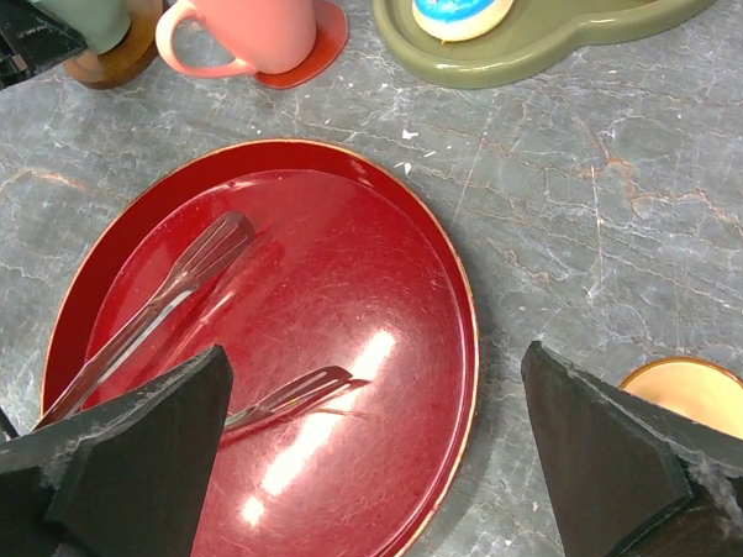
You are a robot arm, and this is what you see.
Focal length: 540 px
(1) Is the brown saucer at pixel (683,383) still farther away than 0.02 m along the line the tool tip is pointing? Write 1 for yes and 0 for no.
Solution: 1
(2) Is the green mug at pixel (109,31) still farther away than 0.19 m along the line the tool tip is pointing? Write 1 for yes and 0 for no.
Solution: 1
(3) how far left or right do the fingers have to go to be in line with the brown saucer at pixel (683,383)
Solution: I'd say 5.3 in right.
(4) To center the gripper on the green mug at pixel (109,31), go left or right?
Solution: Pretty sure it's left.
